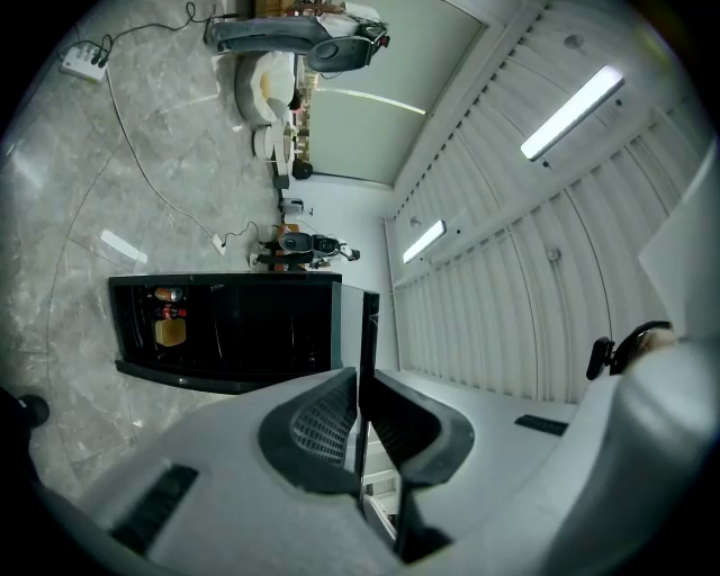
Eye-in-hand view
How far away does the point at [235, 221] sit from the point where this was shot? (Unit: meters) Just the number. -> 1.553
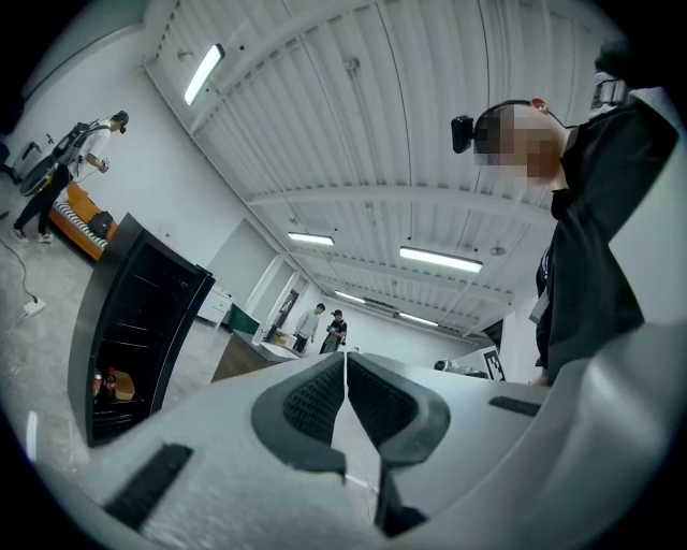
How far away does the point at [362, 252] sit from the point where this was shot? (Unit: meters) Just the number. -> 3.376
